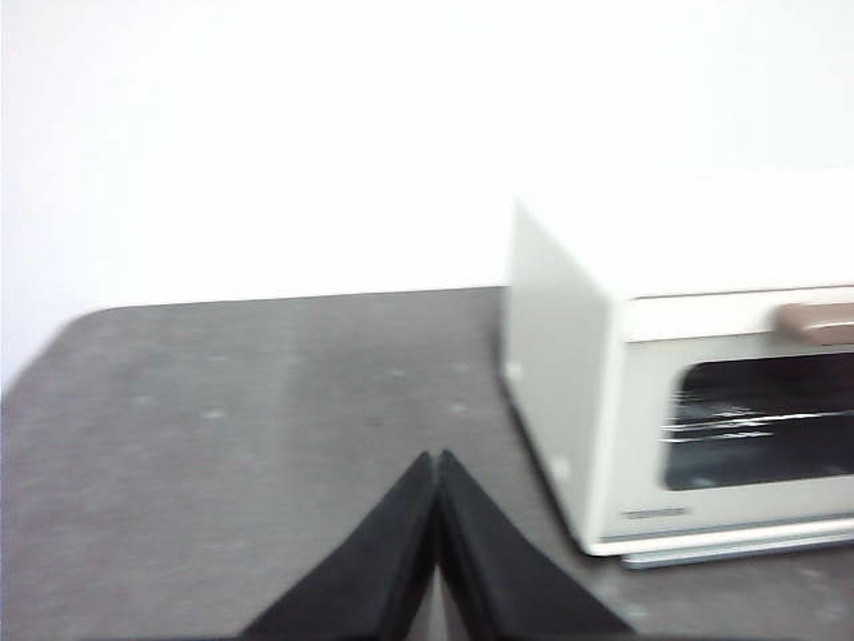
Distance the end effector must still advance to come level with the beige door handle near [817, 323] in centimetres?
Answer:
Approximately 16.0 cm.
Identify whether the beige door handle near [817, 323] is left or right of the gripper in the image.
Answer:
From what I can see, right.
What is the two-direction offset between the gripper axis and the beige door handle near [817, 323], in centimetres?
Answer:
The gripper should go 17.6 cm to the right and 2.9 cm down.
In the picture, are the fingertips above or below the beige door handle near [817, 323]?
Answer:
The fingertips appear below the beige door handle near [817, 323] in the picture.
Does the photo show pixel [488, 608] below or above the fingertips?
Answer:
In the photo, pixel [488, 608] is below the fingertips.
